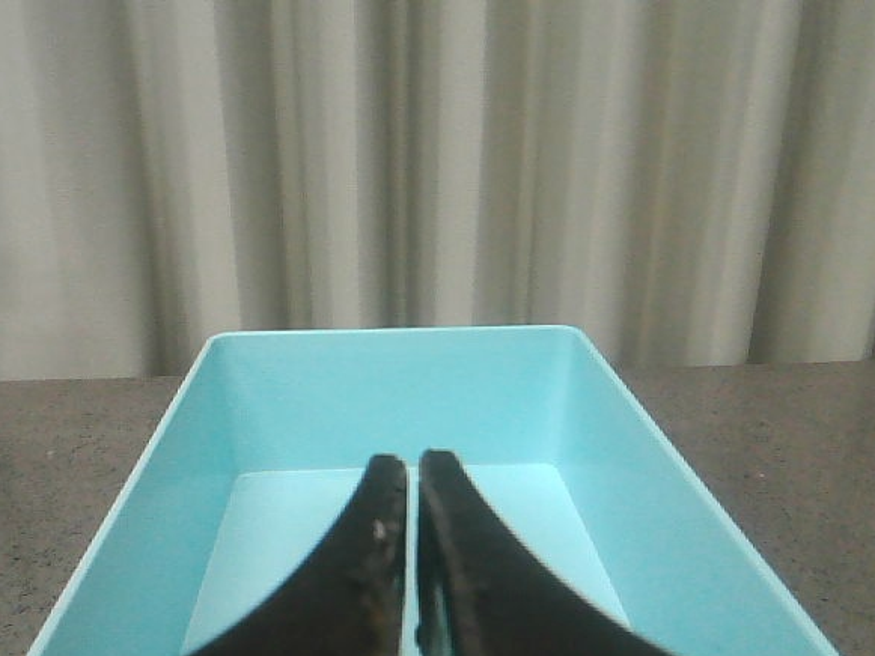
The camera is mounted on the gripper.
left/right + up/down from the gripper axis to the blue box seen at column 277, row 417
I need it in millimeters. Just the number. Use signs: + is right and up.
[-81, -154]
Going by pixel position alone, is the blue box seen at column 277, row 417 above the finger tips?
yes
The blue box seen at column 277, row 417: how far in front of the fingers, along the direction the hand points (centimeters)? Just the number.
34.5
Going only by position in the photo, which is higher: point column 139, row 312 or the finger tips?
point column 139, row 312
